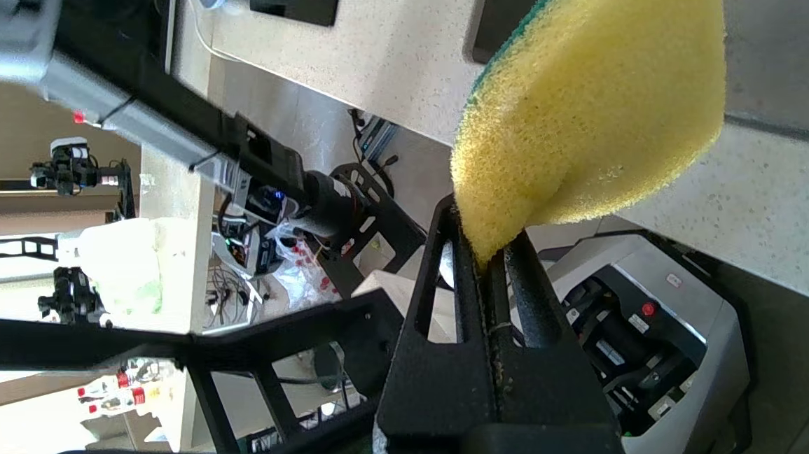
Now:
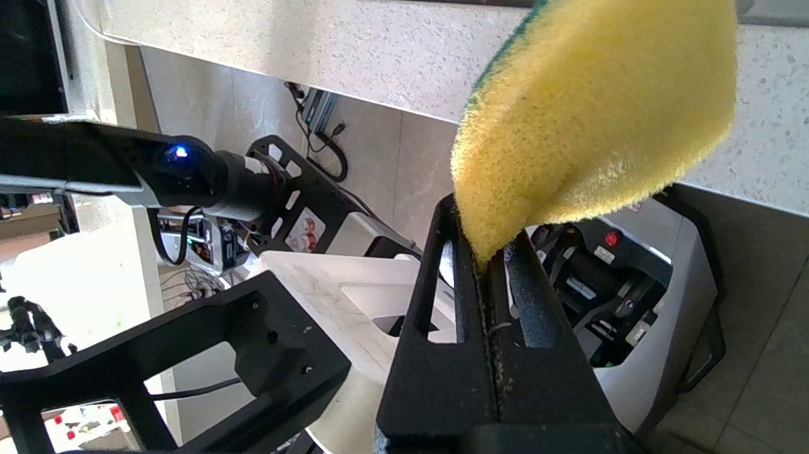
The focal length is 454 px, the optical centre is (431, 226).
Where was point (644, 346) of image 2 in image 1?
[667, 422]
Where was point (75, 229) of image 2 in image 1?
[132, 213]
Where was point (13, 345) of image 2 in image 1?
[51, 312]
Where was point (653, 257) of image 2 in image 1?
[688, 334]
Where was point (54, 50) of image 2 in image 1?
[163, 54]
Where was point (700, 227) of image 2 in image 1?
[739, 311]
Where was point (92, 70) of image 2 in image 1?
[191, 76]
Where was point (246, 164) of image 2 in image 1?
[334, 185]
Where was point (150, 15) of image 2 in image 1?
[262, 41]
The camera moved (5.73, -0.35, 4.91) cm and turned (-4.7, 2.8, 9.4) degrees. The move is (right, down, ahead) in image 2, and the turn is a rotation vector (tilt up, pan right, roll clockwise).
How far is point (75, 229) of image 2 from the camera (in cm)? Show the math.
In image 1: (132, 213)
Lens distortion: small
Corrected for the turn = (132, 213) rotated by (4.7, -2.8, -9.4) degrees = (98, 227)
Disparity in x = 98 - 75 = 23 px
Pixels from centre = 98 - 431 = -333 px
Depth = (focal length * move right - pixels from centre * move ahead) / disparity = (454 * 5.73 - (-333) * 4.91) / 23 = (2601.42 - (-1635.03)) / 23 = 4236.45 / 23 = 184.2 cm
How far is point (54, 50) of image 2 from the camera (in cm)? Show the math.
In image 1: (163, 54)
Lens distortion: small
Corrected for the turn = (163, 54) rotated by (4.7, -2.8, -9.4) degrees = (93, 55)
Disparity in x = 93 - 54 = 39 px
Pixels from centre = 93 - 431 = -338 px
Depth = (focal length * move right - pixels from centre * move ahead) / disparity = (454 * 5.73 - (-338) * 4.91) / 39 = (2601.42 - (-1659.58)) / 39 = 4261 / 39 = 109.3 cm
